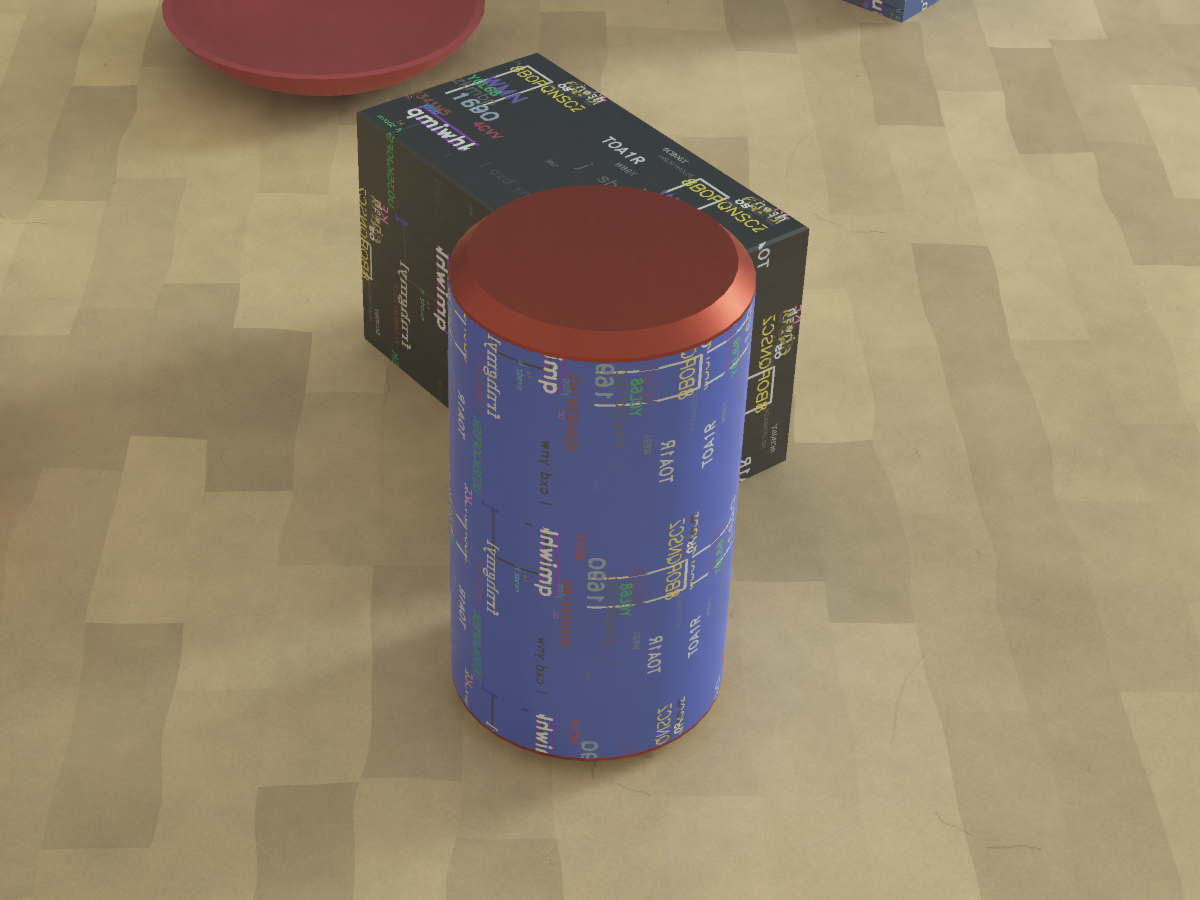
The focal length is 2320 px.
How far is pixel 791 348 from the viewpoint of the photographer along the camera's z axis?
0.614 metres

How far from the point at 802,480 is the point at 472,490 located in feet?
0.492

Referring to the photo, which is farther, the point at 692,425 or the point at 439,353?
the point at 439,353

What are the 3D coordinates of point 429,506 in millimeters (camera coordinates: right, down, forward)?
(-46, 15, 619)

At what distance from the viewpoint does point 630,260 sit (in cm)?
49.2

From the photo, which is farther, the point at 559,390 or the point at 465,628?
the point at 465,628

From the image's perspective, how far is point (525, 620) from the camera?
0.517 m

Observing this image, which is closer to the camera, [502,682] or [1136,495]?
[502,682]

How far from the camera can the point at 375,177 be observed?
25.13 inches

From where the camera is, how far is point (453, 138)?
0.623 metres

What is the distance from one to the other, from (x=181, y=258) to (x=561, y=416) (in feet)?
0.875

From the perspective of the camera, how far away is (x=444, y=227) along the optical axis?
2.026 ft

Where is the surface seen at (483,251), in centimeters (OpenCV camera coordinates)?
(-2.5, -4.2, 49.3)

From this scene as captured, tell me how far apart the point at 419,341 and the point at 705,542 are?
0.166 meters

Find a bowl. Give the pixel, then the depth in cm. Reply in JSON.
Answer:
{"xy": [322, 40], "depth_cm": 82.1}

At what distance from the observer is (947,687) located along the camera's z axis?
22.38 inches

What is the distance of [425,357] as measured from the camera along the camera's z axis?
653mm

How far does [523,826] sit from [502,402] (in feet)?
0.343
